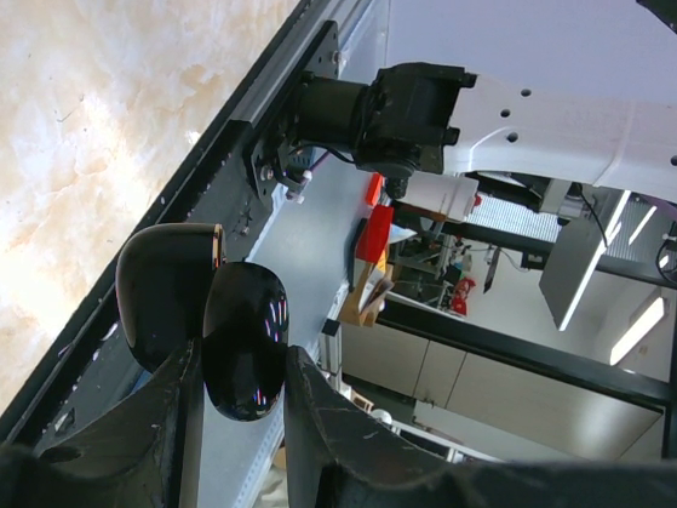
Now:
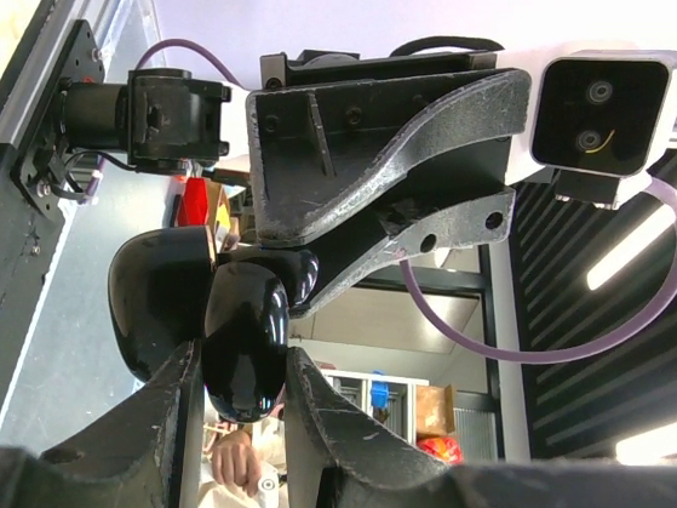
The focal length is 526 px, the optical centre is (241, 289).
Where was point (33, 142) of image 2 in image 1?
[268, 126]
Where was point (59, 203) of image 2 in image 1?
[274, 192]
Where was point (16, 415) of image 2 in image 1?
hidden
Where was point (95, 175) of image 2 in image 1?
[305, 175]
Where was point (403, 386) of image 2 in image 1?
hidden
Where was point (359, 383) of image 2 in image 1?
hidden
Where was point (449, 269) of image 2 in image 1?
[629, 370]
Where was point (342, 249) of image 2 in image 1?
moved
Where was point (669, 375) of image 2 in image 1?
out of view
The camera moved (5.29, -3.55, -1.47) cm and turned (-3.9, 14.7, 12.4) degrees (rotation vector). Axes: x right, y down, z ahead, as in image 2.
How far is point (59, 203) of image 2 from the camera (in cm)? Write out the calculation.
Match in image 1: (274, 192)
Lens distortion: small
With the camera's turn undone = (274, 192) rotated by (3.9, -14.7, -12.4) degrees = (111, 162)
Parallax in x = 111 - 59 = 52 px
Pixels from centre = 111 - 241 = -130 px
Depth = (focal length · move right - pixels from centre · move ahead) / parallax = (526 · 5.29 - (-130) · (-1.47)) / 52 = (2782.54 - 191.1) / 52 = 2591.44 / 52 = 49.8 cm
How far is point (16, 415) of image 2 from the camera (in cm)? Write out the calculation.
Match in image 1: hidden, so can't triangulate
Depth by eye ≈ 46.5 cm
